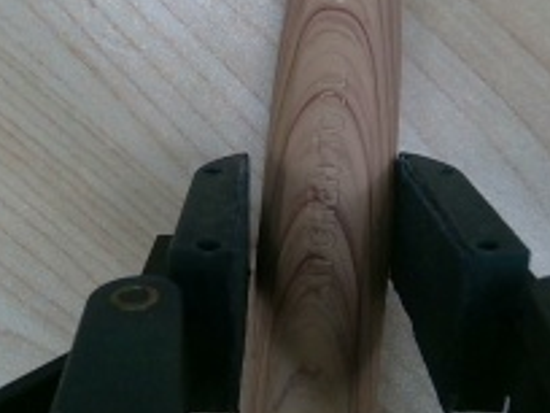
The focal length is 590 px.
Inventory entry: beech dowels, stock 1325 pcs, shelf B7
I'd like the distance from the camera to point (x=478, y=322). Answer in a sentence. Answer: Looking through the camera, point (x=478, y=322) is about 73 mm away.
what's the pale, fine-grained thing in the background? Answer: A wood-look surface, likely a tabletop.
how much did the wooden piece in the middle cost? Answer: I can't tell its price from the photo.
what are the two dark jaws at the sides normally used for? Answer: They are normally used to grip and hold objects.
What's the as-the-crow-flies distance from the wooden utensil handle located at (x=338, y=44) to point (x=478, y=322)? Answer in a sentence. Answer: The distance from the wooden utensil handle located at (x=338, y=44) to point (x=478, y=322) is 45 mm.
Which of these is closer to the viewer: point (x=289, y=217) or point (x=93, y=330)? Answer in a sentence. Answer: Of point (x=93, y=330) and point (x=289, y=217), the one nearer the lens is point (x=93, y=330).
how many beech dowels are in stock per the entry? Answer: 1325 pcs
